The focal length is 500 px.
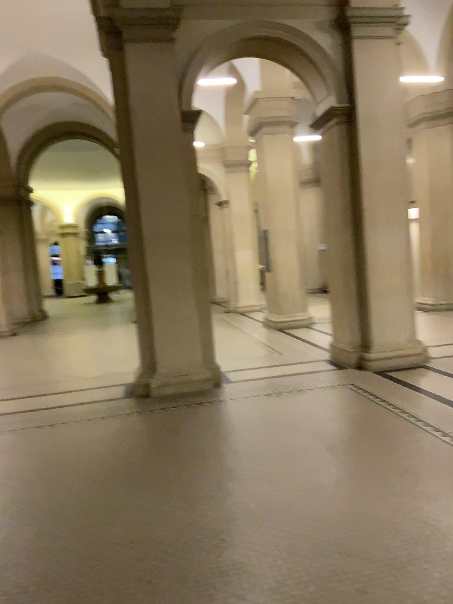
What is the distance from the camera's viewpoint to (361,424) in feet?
13.9

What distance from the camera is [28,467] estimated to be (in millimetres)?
3920

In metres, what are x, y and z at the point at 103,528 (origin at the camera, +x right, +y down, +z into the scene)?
(-0.69, 1.33, 2.87)

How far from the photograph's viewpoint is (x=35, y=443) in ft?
14.6

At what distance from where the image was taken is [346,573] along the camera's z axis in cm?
229

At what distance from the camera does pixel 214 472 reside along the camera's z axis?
11.6ft

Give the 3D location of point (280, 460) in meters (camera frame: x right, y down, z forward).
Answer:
(0.40, 1.19, 3.64)

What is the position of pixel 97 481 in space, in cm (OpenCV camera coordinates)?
(-91, 131, 354)

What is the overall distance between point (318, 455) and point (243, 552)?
1.28 meters

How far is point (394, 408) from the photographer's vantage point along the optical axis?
4.59m

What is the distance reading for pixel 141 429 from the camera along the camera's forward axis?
180 inches

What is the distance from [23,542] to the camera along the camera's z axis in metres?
2.80

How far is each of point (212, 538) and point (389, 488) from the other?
1.14 m

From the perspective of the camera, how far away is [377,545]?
2.49 m
